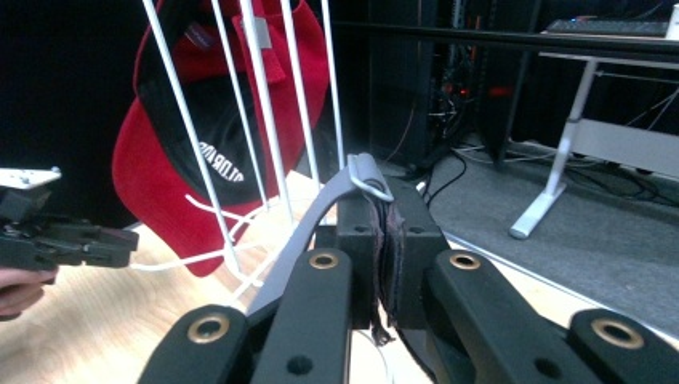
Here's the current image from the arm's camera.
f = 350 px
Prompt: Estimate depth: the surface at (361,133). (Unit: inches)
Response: 70.7

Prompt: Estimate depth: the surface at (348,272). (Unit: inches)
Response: 2.7

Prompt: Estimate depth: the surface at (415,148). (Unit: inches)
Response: 68.3

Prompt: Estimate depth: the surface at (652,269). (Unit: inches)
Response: 48.1

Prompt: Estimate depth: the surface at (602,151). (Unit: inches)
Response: 54.6

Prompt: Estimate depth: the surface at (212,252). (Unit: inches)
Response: 14.2

